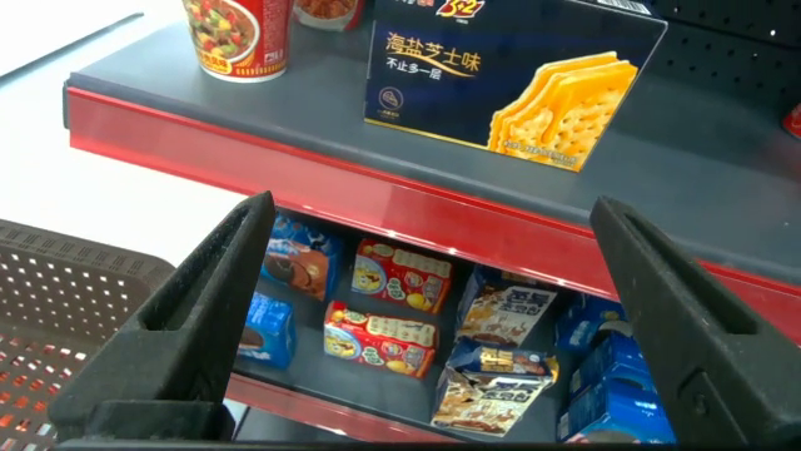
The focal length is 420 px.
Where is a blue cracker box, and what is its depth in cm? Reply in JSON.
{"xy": [268, 338], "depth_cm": 49.0}
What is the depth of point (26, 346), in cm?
25.2
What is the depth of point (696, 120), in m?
0.38
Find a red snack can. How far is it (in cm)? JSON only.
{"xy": [238, 29], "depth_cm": 25.8}
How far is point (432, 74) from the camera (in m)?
0.25
